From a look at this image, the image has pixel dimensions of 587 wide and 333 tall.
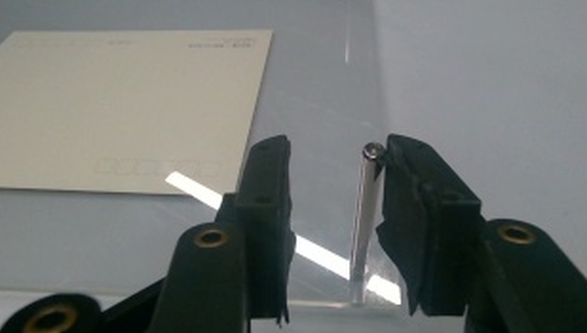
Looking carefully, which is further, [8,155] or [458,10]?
[458,10]

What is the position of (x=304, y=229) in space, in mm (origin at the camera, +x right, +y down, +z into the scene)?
(5, 26, 172)

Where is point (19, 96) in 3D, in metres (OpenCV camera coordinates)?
(-0.159, -0.041, 0.240)

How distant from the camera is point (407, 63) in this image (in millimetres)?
239

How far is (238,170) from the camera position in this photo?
194 mm

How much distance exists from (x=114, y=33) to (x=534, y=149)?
10.37 inches

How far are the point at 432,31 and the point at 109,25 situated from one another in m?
0.219

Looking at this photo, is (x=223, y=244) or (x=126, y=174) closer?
(x=223, y=244)

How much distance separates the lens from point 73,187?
0.636 ft

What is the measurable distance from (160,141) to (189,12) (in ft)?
0.415

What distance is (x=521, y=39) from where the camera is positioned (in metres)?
0.248

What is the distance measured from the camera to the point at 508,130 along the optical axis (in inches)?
7.89

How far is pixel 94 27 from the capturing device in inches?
11.16

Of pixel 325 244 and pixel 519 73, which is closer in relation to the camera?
pixel 325 244

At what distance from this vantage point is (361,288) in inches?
6.07

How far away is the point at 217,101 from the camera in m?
0.226

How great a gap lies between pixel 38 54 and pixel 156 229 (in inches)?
6.78

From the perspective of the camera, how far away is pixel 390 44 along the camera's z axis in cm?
25.3

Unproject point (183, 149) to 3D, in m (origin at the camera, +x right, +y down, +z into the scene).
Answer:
(-0.054, -0.009, 0.205)

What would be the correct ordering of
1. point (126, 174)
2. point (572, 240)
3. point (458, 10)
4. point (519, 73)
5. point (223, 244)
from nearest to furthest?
point (223, 244), point (572, 240), point (126, 174), point (519, 73), point (458, 10)

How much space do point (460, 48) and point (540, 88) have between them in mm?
51

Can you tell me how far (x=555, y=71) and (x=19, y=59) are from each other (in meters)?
0.326

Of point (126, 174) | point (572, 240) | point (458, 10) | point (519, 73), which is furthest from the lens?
point (458, 10)
